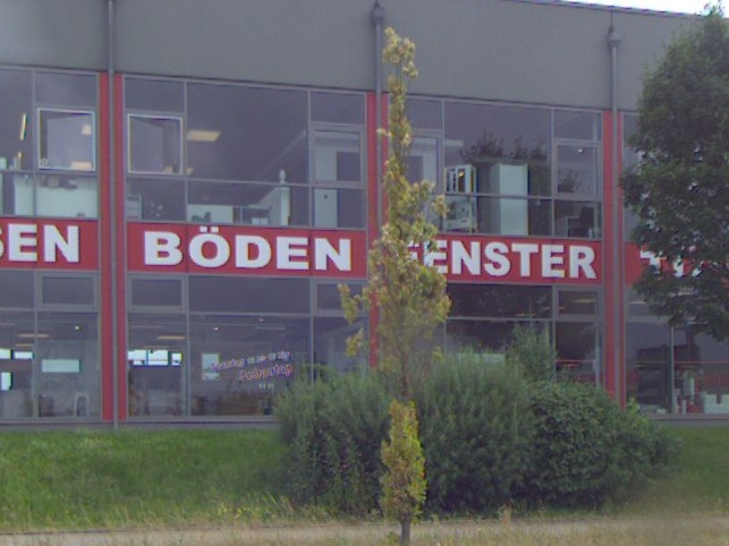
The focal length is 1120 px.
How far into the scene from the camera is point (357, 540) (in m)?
13.6

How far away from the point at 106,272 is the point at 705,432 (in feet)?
48.9

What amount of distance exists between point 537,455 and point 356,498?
355 centimetres

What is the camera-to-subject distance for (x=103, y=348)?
25965 mm

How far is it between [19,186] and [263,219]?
579cm

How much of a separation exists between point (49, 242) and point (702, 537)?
17280 mm

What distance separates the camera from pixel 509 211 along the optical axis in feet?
101

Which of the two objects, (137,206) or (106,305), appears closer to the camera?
(106,305)

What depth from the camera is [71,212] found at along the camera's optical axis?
85.8 feet

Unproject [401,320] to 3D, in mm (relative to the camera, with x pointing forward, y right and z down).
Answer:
(13119, 417, 540)

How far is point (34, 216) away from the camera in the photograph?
25902mm

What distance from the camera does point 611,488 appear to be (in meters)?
20.7

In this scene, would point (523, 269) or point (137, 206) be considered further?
point (523, 269)

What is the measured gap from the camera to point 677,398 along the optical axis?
31.0m

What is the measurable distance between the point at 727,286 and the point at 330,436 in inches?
439

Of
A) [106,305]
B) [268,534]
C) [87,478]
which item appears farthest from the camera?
[106,305]

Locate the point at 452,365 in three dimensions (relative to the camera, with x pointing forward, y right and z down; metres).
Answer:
(19.91, 1.55, 1.58)

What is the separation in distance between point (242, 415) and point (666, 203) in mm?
10677

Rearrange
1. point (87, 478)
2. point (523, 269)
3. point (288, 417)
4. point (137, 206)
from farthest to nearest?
1. point (523, 269)
2. point (137, 206)
3. point (288, 417)
4. point (87, 478)

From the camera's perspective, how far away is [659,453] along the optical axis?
70.9ft

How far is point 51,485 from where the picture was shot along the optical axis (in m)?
18.3

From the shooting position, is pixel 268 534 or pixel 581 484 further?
pixel 581 484

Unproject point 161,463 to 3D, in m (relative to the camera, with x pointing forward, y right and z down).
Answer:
(19.86, -3.70, 3.32)
